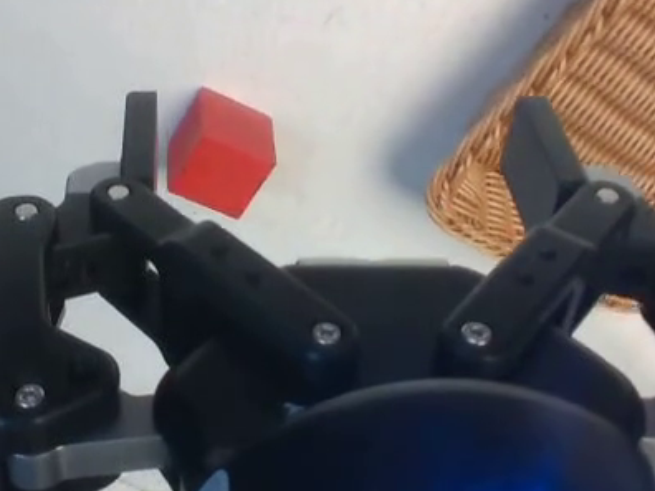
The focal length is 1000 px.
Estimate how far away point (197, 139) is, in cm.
58.1
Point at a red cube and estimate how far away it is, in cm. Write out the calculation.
Pixel: (220, 149)
Opposite edges: (199, 204), (243, 104)
Apparent span = √((243 - 199)² + (204 - 104)²) = 109 px
Actual span ≈ 6.8 cm
Distance from the camera = focal length · actual span / apparent span = 1000 · 6.8 / 109 = 62.4 cm
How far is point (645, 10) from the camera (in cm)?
56.8
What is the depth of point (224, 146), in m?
0.581
